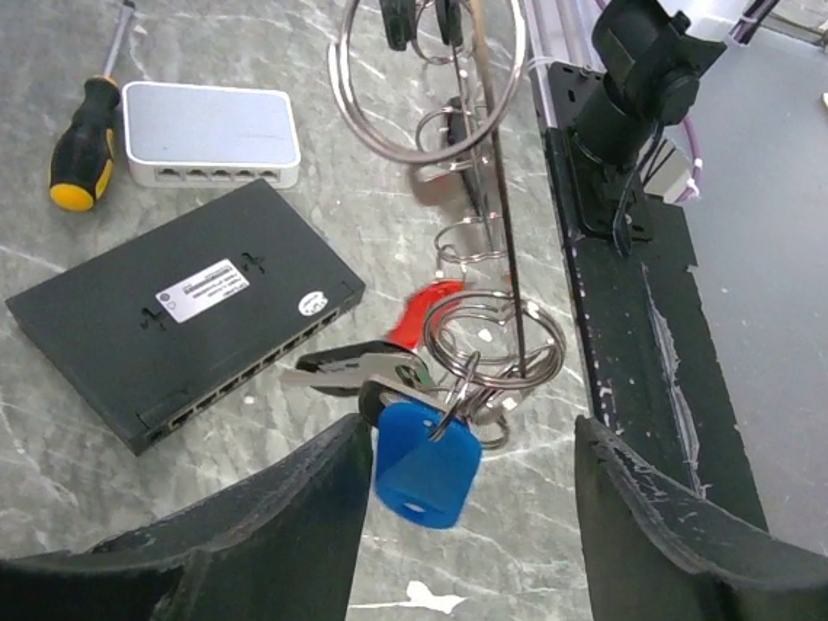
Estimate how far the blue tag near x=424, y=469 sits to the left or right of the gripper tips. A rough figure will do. 0.01 metres to the left
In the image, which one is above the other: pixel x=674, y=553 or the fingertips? the fingertips
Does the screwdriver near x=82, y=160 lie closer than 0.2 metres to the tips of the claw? no
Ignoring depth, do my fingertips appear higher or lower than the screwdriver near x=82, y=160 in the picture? lower
